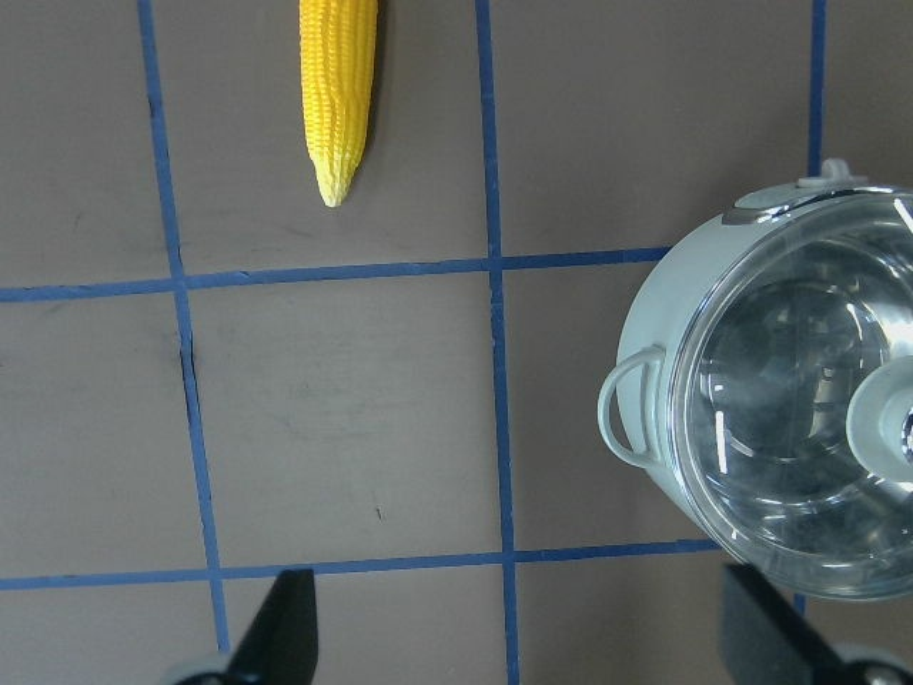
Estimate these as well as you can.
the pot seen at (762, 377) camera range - 47 centimetres
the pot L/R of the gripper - right
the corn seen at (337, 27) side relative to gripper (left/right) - left
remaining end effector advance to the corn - 30 centimetres
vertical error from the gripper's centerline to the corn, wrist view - 23 centimetres up
